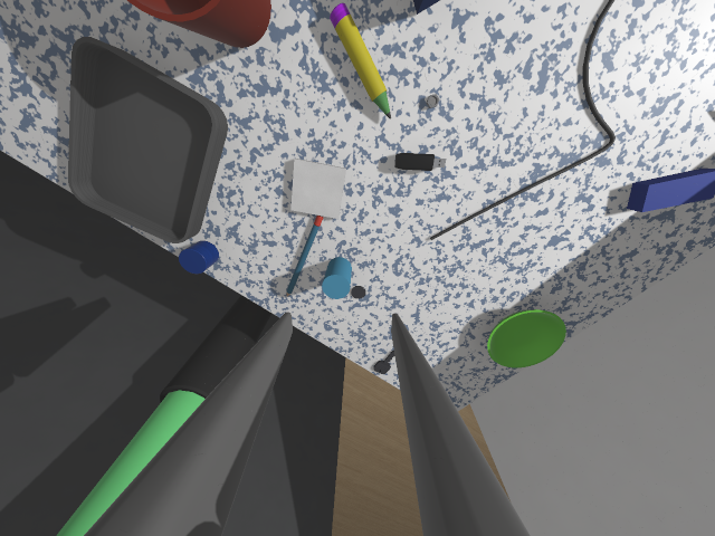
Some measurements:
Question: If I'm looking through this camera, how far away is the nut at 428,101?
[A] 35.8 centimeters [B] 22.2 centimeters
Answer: B

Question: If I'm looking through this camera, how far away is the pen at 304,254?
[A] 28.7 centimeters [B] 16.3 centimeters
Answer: A

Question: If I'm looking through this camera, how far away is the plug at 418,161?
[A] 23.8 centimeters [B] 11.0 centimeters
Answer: A

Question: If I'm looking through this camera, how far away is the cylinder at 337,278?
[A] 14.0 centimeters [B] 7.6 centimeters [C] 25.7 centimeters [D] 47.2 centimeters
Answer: C

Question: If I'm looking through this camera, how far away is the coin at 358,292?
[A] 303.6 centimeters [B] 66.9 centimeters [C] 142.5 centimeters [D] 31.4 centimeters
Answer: D

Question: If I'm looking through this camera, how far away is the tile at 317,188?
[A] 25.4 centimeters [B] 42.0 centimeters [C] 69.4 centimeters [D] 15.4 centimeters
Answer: A

